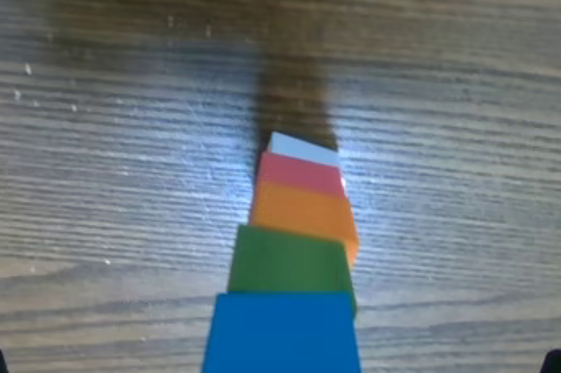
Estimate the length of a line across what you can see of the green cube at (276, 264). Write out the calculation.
Real span ~ 2.6 cm
Endpoints: (234, 257), (349, 277)
Span in the image = sqrt((349 - 234)**2 + (277 - 257)**2) = 117 px
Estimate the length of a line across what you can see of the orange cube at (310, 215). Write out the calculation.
Real span ~ 2.8 cm
Endpoints: (255, 193), (356, 234)
Span in the image = sqrt((356 - 255)**2 + (234 - 193)**2) = 109 px
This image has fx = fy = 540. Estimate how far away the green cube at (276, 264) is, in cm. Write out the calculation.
Distance = focal length * real span / span in the image = 540 * 2.6 / 117 = 12.0 cm
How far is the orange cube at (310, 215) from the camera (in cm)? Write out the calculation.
Distance = focal length * real span / span in the image = 540 * 2.8 / 109 = 13.9 cm
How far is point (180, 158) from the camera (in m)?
0.202
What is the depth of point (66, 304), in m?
0.232
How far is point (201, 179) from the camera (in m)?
0.205
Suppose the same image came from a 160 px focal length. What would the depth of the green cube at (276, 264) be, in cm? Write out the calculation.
Distance = focal length * real span / span in the image = 160 * 2.6 / 117 = 3.6 cm
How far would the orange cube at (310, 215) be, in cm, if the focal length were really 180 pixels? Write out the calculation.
Distance = focal length * real span / span in the image = 180 * 2.8 / 109 = 4.6 cm
